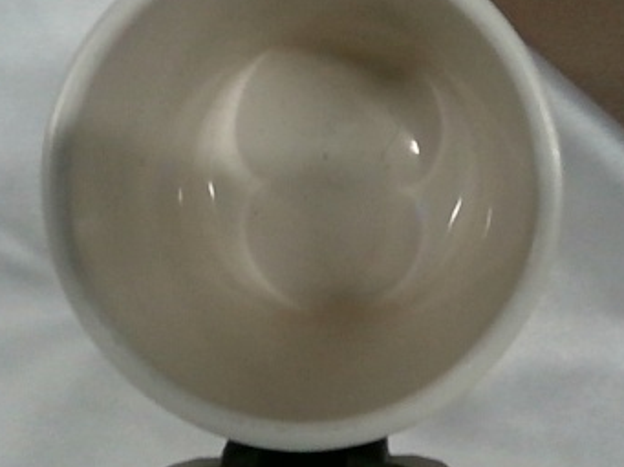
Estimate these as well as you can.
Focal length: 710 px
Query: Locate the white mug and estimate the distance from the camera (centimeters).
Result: 302,184, 18.6 centimetres
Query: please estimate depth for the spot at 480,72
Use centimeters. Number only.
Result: 14.2
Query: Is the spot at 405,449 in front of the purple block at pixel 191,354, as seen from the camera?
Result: purple block not visible
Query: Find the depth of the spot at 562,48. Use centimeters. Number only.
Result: 25.3
